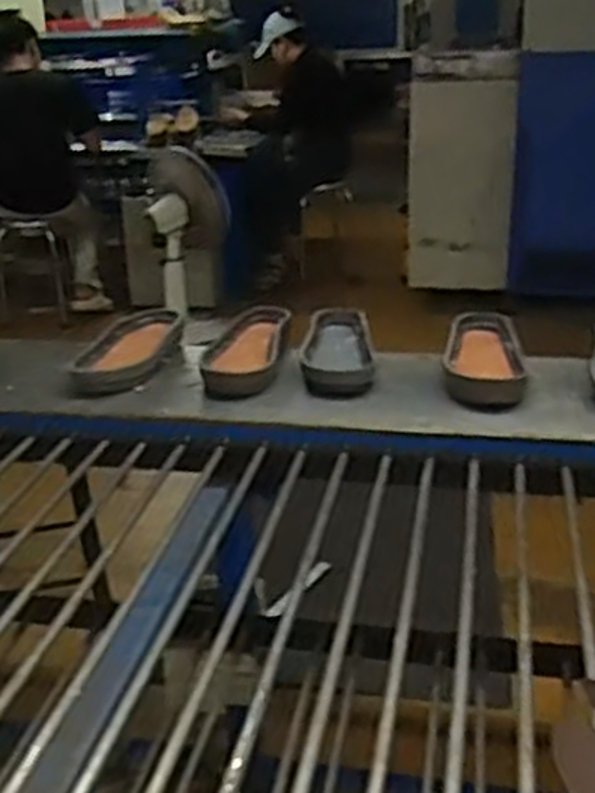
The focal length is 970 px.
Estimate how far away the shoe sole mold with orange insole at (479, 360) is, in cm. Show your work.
Edge pixels: (484, 311), (484, 410)
Real size ≈ 14.9 cm
Size in pixels = 410 − 311 = 99 px
Depth = focal length × real size / size in pixels = 970 × 14.9 / 99 = 146.0 cm
